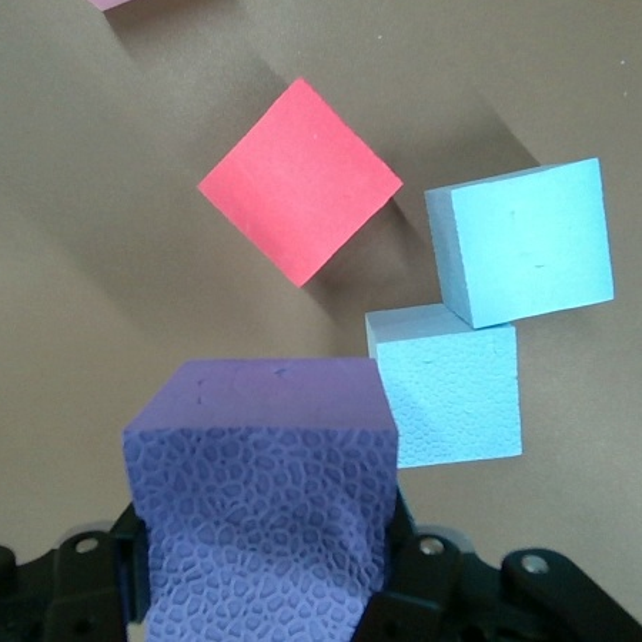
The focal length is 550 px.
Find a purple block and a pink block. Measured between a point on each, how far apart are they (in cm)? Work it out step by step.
Purple block: at (261, 460), depth ≈ 12.4 cm
Pink block: at (301, 181), depth ≈ 22.7 cm
Difference in the image plane ≈ 8.6 cm
Depth difference = 22.7 − 12.4 = 10.3 cm
Straight-line distance = √(difference in the image plane² + depth difference²) = √(8.6² + 10.3²) = 13.4 cm
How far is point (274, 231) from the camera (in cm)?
23.1
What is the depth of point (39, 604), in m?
0.104
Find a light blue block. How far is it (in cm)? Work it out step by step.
Location: (521, 238)
Opposite edges: (509, 174), (537, 314)
Apparent span = √((537 − 509)² + (314 − 174)²) = 143 px
Real span ≈ 6.0 cm
Distance = focal length × real span ÷ apparent span = 550 × 6.0 ÷ 143 = 23.1 cm
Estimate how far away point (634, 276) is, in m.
0.289
